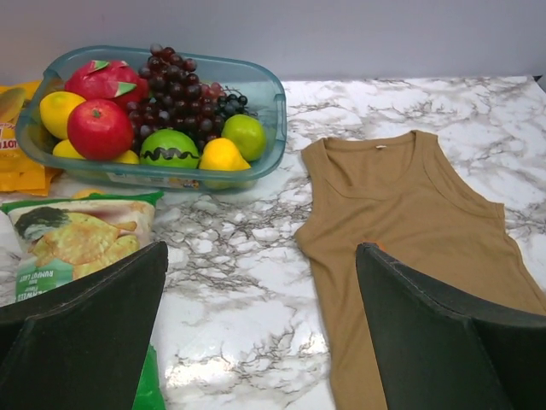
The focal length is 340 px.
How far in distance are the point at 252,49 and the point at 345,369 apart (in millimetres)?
550

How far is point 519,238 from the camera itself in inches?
21.58

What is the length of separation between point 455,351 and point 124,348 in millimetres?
96

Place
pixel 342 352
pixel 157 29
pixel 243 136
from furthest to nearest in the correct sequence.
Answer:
pixel 157 29, pixel 243 136, pixel 342 352

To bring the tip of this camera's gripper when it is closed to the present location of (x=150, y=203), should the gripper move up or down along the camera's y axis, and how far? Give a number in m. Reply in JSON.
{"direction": "up", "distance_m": 0.026}

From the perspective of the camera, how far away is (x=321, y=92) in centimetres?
68.0

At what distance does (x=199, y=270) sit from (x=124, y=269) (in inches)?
13.99

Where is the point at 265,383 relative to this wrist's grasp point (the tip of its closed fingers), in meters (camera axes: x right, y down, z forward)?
(-0.005, 0.189, 0.246)

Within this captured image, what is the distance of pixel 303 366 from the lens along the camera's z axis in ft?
1.345

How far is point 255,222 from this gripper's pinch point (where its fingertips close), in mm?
357

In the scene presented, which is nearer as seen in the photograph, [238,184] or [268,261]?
[268,261]

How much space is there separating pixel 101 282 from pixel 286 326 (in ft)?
1.195

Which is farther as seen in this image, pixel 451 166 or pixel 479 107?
pixel 479 107

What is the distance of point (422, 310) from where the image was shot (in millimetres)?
84

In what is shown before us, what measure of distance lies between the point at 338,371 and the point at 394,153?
38.9 cm

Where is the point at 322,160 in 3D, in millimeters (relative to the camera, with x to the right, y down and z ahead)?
(80, -84, 573)

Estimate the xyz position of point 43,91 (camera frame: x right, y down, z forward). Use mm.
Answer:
(-335, -170, 478)

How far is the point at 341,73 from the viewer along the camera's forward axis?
70.1cm

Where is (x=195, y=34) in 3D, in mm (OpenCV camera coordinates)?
(-137, -300, 571)

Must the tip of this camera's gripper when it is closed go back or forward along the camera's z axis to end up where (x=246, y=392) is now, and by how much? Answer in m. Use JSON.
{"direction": "forward", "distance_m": 0.239}

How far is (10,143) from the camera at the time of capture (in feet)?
1.458

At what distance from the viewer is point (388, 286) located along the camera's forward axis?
110 mm

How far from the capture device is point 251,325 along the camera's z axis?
42.7 cm

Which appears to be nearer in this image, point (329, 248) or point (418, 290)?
point (418, 290)

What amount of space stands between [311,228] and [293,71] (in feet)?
1.170

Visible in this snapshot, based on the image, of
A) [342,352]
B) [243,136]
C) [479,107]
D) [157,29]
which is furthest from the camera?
[479,107]

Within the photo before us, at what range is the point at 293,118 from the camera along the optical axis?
63.1cm
